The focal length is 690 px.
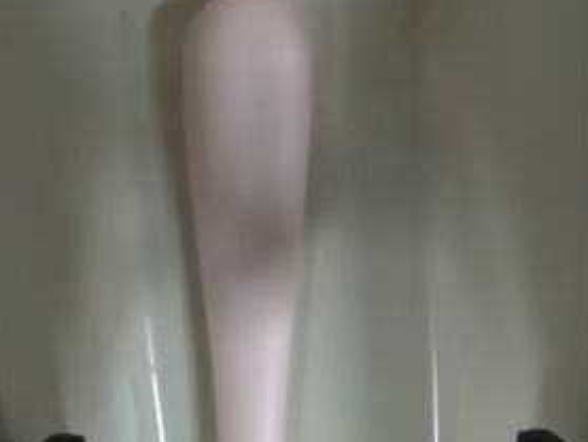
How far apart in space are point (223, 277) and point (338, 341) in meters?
0.027

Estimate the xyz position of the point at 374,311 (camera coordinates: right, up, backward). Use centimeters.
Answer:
(1.6, -1.8, -13.7)

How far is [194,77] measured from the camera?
0.397ft

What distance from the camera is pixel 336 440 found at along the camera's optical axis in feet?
0.464

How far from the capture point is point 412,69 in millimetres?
125

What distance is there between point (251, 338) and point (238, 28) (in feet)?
0.186

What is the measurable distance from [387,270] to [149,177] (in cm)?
4.9

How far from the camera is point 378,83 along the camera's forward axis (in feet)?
0.416

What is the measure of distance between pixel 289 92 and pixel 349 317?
0.046 meters

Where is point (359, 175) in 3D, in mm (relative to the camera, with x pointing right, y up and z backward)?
(13, 9, -131)

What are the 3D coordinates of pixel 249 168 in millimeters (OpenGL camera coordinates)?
(-8, 9, -124)

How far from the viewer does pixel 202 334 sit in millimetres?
136

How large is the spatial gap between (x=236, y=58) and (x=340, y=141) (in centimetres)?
2.5

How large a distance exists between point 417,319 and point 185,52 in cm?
6.7

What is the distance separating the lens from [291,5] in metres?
0.121

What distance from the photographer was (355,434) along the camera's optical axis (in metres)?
0.141

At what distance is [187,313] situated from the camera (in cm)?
13.5

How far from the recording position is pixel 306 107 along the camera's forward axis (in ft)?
0.410
